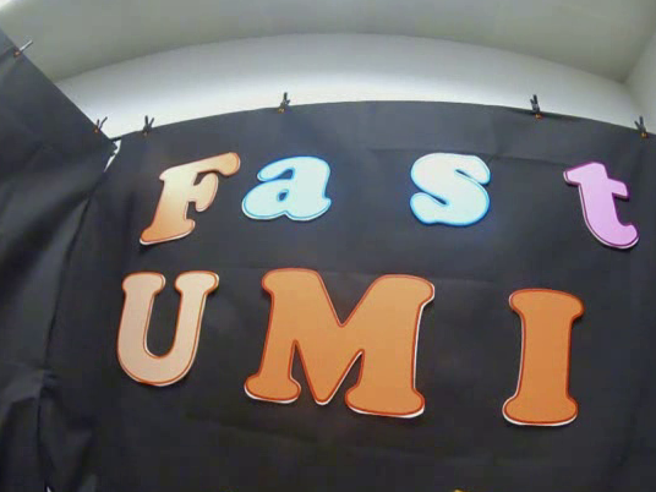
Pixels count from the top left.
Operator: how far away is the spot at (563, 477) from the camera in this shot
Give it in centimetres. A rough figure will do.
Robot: It's about 50 cm away.
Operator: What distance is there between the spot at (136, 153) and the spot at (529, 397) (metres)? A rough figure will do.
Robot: roughly 1.53 m
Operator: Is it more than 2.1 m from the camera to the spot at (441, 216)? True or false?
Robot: false
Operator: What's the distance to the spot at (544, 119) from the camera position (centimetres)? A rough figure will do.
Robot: Around 104 cm.
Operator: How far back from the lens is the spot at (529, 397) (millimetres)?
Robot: Somewhere near 605 mm.
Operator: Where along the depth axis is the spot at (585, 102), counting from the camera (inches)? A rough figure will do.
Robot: The depth is 58 in.
